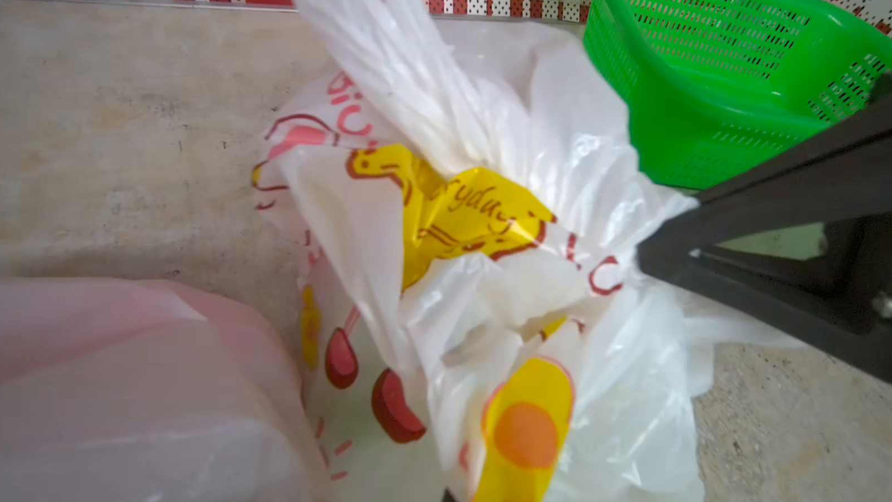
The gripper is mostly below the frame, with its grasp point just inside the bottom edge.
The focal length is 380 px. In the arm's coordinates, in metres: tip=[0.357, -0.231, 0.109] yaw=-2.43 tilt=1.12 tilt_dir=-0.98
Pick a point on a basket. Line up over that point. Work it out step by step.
Basket: pixel (687, 125)
Spot straight below the gripper: (473, 478)
Gap right in the picture ≈ 0.168 m
Gap up in the picture ≈ 0.222 m
Picture right, in the arm's axes = (cos(yaw), sin(yaw)) = (cos(-2.43), sin(-2.43)) = (-0.757, -0.653)
Picture up, in the arm's axes = (-sin(yaw), cos(yaw)) = (0.653, -0.757)
Move = gap right × picture right + gap up × picture up = 0.168 × (-0.757, -0.653) + 0.222 × (0.653, -0.757) = (0.018, -0.278) m
Target = tip + move = (0.357, -0.231) + (0.018, -0.278) = (0.375, -0.509) m
Distance to move = √(0.018² + (-0.278)²) = 0.279 m
Already lined up (within 0.02 m)? 0.279 ≥ 0.02, so no
